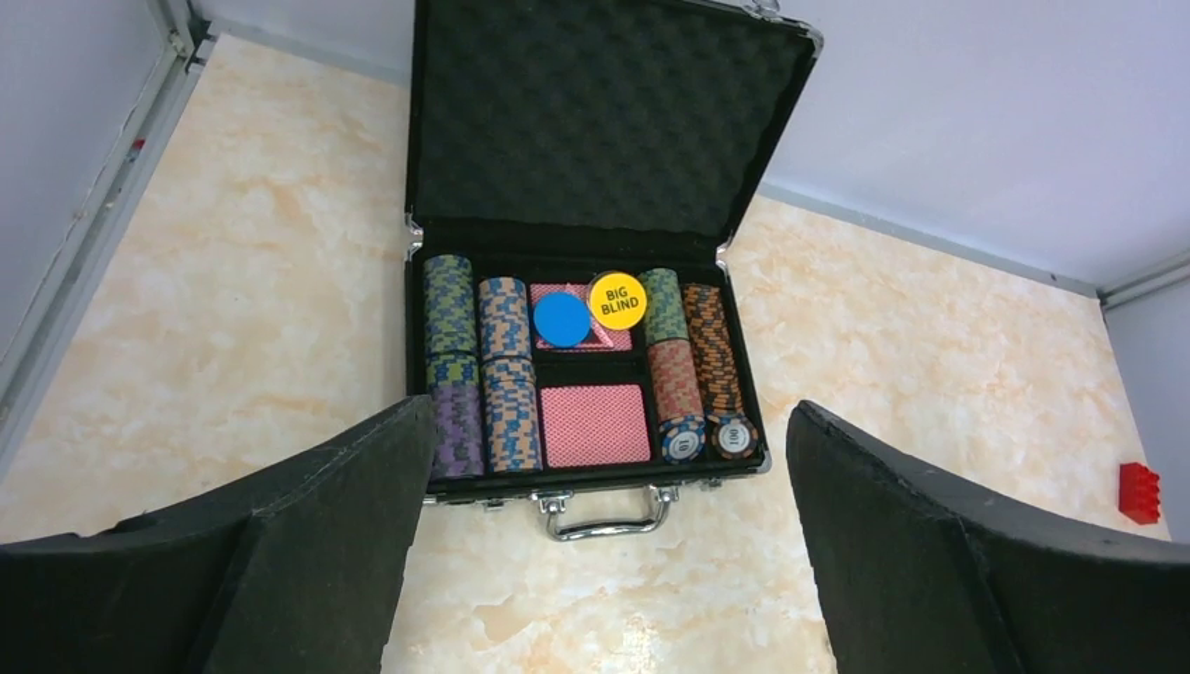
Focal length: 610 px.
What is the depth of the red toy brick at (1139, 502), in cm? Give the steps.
True size ≈ 6.8 cm
Opposite edges: (1139, 464), (1139, 523)
Size in the image = 523 - 464 = 59 px
Distance = focal length * true size / size in the image = 610 * 6.8 / 59 = 70.3 cm
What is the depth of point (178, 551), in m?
0.061
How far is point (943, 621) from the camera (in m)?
0.076
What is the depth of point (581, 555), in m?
0.476
